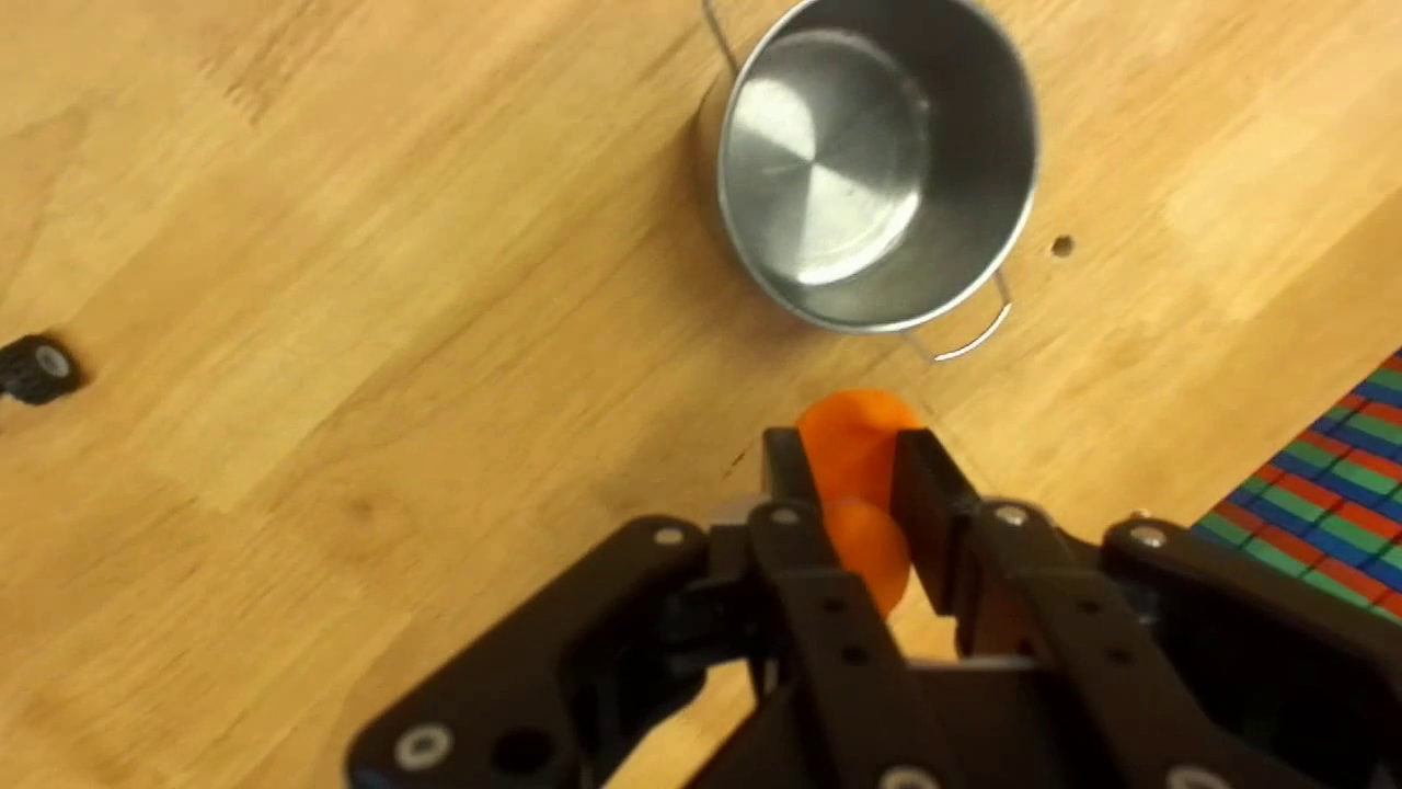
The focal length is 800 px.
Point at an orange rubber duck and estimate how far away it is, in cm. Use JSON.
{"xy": [864, 549], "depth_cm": 15.4}
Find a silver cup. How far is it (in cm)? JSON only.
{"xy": [832, 163], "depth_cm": 28.6}
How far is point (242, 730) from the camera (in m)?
0.311
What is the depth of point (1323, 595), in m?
0.107
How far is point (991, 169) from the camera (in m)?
0.255
